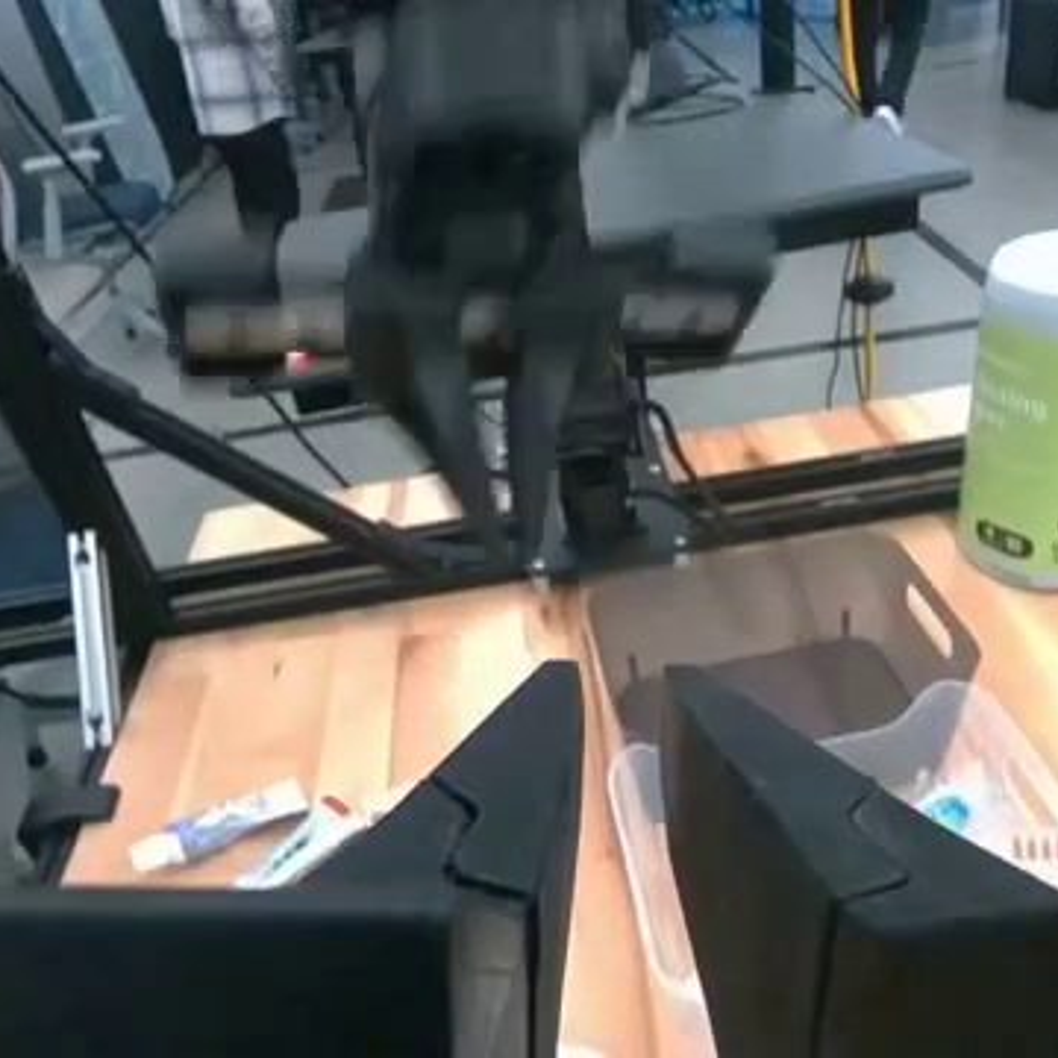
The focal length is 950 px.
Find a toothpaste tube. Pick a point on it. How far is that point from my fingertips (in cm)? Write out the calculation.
Where the fingertips would meet: at (642, 691), depth ≈ 10.9 cm
Toothpaste tube: at (198, 836), depth ≈ 49.6 cm
Ahead = object depth − fingertip depth = 49.6 − 10.9 = 38.7 cm
Right of the fingertips ≈ -19.6 cm
Down from the fingertips ≈ 14.3 cm
Total distance = √(ahead² + right² + down²) = √(38.7² + (-19.6)² + 14.3²) = 45.7 cm
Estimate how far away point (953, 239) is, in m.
2.749
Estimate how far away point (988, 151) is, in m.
3.374
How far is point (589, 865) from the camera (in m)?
0.461
